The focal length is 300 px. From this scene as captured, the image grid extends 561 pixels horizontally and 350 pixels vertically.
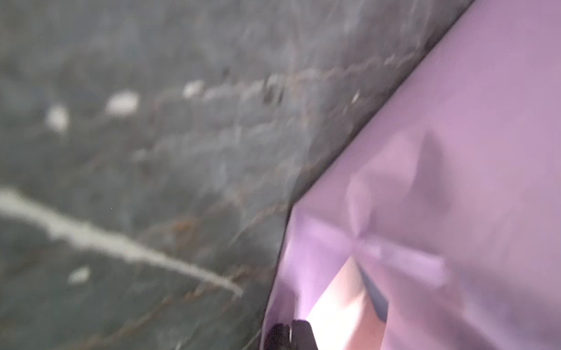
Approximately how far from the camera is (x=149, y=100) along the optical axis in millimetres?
43

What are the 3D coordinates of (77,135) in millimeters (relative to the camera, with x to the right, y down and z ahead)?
(-25, -5, 39)

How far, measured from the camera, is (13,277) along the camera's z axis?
0.041 metres

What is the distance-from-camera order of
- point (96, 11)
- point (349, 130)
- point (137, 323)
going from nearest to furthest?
point (96, 11), point (137, 323), point (349, 130)

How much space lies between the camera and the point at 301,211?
0.247ft

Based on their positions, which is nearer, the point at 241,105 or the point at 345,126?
the point at 241,105

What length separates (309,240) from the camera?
82 mm

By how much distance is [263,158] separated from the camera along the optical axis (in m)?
0.062

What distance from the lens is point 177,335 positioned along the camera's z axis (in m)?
0.066

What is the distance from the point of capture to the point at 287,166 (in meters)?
0.068

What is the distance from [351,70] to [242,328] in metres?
0.067

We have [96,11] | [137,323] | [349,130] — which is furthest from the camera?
[349,130]

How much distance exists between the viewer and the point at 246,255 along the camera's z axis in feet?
0.232

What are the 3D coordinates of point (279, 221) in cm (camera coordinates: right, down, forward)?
(0.0, 1.0, 7.4)

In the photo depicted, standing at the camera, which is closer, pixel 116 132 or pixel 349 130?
pixel 116 132

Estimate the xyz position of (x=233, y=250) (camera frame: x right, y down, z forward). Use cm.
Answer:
(-1.0, 1.5, 6.7)

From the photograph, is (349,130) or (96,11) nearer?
(96,11)

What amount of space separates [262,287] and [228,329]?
0.012 m

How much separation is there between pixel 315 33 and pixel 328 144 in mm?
25

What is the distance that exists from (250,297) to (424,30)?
0.082m

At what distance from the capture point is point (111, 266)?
50mm
